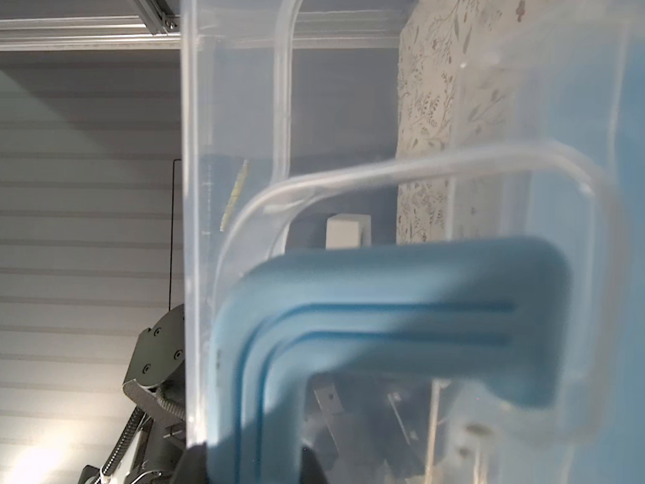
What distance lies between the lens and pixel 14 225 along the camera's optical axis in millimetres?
772

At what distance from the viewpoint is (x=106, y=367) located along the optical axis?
80.3 centimetres

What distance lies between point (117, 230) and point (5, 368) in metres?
0.36

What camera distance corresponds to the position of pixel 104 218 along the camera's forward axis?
31.07 inches

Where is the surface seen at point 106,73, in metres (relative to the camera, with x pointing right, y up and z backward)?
(-0.435, 0.316, -0.777)

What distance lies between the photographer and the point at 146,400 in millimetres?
250

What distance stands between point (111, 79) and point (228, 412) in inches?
34.62

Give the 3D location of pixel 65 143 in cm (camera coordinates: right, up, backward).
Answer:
(-52.2, 18.8, -77.6)

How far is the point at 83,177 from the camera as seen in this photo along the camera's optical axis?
0.78 metres

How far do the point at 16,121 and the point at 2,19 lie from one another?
0.18 metres

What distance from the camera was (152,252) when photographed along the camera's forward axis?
80.0 centimetres

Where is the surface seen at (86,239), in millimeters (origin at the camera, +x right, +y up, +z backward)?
(-481, 4, -788)

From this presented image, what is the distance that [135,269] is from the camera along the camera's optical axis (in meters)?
0.80

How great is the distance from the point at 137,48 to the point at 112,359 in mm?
586

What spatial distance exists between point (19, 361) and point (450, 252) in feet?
3.25

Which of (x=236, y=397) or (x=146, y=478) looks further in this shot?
(x=146, y=478)

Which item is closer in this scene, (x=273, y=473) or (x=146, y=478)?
(x=273, y=473)

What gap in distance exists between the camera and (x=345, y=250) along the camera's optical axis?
74mm

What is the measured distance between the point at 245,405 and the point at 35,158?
921 mm

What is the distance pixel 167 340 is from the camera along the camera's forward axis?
25.8cm
